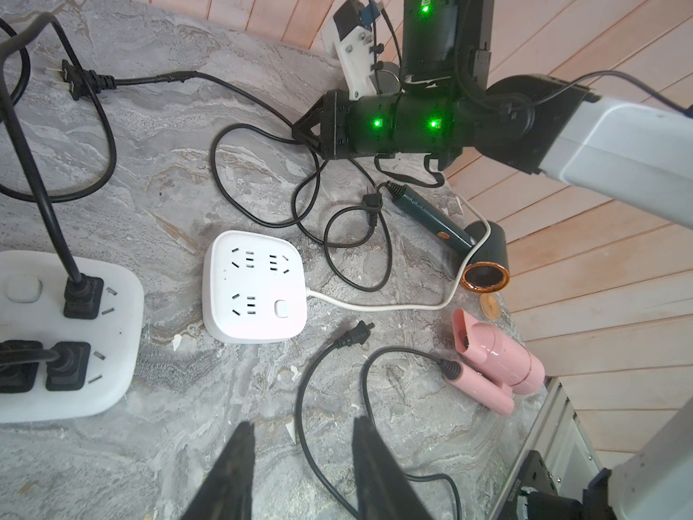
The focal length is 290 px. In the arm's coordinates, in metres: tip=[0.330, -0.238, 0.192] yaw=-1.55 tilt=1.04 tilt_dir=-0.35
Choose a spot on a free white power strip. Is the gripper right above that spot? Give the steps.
Free white power strip: pixel (256, 323)
Going straight down, the gripper lands at: (189, 426)
Gap right in the picture ≈ 0.038 m
Gap up in the picture ≈ 0.074 m
Picture right, in the arm's axes = (cos(yaw), sin(yaw)) = (cos(-1.55), sin(-1.55)) = (0.021, -1.000)
Picture up, in the arm's axes = (-sin(yaw), cos(yaw)) = (1.000, 0.021)
Move = gap right × picture right + gap up × picture up = 0.038 × (0.021, -1.000) + 0.074 × (1.000, 0.021) = (0.075, -0.036) m
Target = tip + move = (0.330, -0.238) + (0.075, -0.036) = (0.405, -0.274) m
Length of the move = √(0.075² + (-0.036)²) = 0.083 m
Lined up (within 0.02 m)? 0.083 ≥ 0.02, so no
